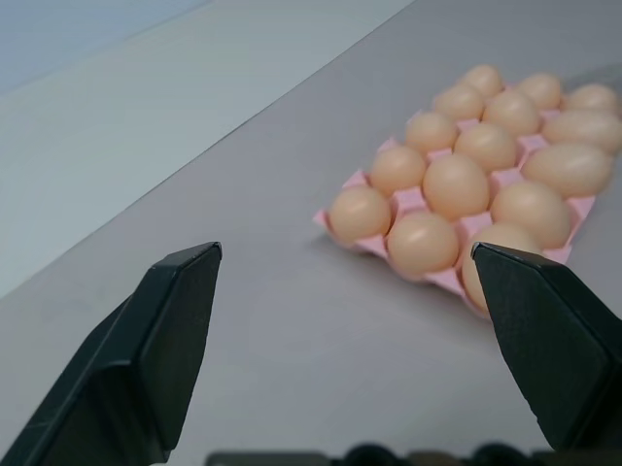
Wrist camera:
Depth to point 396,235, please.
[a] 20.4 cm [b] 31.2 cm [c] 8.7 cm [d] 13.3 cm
a

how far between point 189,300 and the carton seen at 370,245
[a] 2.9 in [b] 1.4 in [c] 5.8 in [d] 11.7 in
c

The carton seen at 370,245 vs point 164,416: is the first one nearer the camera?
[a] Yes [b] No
b

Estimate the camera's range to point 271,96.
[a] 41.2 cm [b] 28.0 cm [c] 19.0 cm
a

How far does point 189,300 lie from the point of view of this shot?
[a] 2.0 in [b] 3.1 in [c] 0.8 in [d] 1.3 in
b

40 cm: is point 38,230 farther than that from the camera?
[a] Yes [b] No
b

